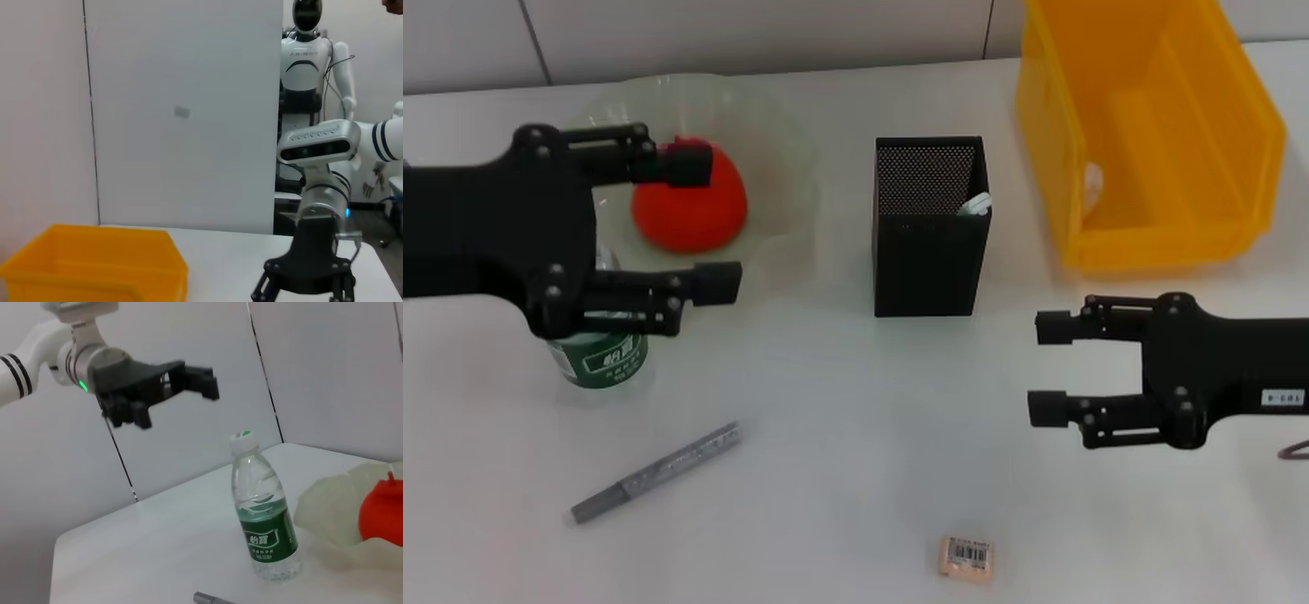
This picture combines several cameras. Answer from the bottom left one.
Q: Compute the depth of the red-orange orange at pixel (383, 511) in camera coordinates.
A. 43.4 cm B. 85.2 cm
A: A
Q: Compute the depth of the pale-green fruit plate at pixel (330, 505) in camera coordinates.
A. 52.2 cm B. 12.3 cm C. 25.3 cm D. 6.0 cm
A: A
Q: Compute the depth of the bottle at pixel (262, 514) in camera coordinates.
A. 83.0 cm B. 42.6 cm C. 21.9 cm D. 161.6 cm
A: B
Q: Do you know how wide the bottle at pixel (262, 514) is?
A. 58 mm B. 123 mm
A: A
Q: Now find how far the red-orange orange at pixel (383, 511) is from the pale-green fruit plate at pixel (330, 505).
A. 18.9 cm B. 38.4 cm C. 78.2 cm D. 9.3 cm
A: D
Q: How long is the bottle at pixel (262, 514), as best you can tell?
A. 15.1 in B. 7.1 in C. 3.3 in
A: B
